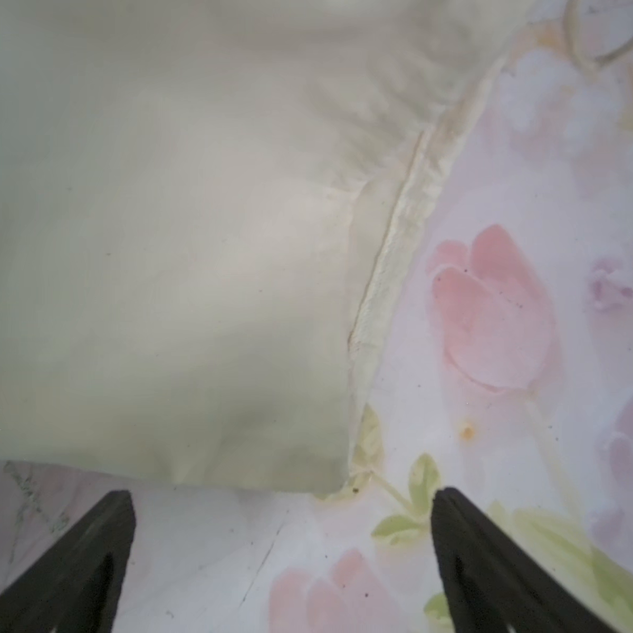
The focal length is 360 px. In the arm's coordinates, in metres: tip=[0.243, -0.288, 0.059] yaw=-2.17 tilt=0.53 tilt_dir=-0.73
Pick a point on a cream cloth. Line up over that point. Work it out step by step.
Cream cloth: pixel (107, 207)
Spot straight below the gripper: (273, 450)
Offset right in the picture ≈ -0.064 m
Offset up in the picture ≈ 0.090 m
Picture right, in the arm's axes = (cos(yaw), sin(yaw)) = (cos(-2.17), sin(-2.17)) = (-0.564, -0.826)
Picture up, in the arm's axes = (-sin(yaw), cos(yaw)) = (0.826, -0.564)
Move = offset right × picture right + offset up × picture up = -0.064 × (-0.564, -0.826) + 0.090 × (0.826, -0.564) = (0.110, 0.002) m
Goal = tip + move = (0.243, -0.288) + (0.110, 0.002) = (0.353, -0.286) m
Length of the move = √(0.110² + 0.002²) = 0.110 m
Lined up already (within 0.02 m)? 0.110 ≥ 0.02, so no
